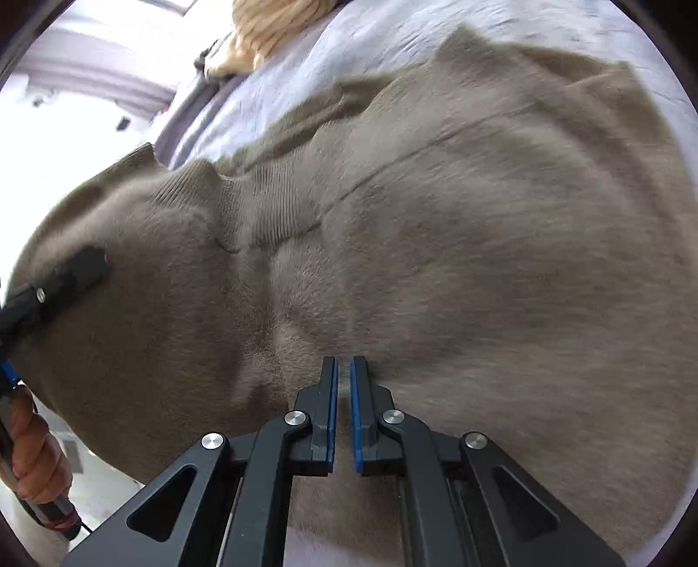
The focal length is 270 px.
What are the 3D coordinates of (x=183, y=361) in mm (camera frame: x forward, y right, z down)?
(123, -85, 34)

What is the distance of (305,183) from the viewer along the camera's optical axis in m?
0.17

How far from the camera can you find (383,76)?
0.462 ft

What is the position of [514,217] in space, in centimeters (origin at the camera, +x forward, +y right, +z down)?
(8.1, 6.4, -3.0)

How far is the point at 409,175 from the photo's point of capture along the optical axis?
0.11 m

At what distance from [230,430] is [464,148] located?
0.18 m

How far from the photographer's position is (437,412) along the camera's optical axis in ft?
0.32

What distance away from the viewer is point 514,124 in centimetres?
7.7

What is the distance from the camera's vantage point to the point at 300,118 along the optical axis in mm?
182

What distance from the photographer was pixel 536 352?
75 millimetres

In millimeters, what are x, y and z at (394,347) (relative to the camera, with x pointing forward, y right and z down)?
(116, 23, 22)

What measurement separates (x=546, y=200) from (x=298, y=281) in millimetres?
136

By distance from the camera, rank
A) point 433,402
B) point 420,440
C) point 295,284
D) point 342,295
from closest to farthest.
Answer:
point 420,440, point 433,402, point 342,295, point 295,284

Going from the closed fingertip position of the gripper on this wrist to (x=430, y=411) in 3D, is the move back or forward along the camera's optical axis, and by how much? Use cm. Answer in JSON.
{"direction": "back", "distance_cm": 3.0}

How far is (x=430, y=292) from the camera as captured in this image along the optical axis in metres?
0.11

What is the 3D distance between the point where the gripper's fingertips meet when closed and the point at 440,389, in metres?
0.05

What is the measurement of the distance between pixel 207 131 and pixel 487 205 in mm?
495

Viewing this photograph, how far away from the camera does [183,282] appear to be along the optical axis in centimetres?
13.3

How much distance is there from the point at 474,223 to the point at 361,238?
0.06 m

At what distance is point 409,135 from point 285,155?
116 mm

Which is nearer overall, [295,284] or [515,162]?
[515,162]

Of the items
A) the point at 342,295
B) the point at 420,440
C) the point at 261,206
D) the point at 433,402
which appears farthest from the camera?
the point at 261,206

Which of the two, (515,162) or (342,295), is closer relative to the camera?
(515,162)

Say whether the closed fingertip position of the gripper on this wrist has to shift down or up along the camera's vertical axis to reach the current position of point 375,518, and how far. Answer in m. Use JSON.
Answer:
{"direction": "down", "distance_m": 0.077}

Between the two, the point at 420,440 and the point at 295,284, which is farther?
the point at 295,284

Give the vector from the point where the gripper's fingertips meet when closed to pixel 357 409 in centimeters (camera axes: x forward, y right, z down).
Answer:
(-4.4, 0.4, 0.2)

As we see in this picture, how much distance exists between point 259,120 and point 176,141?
1.289ft
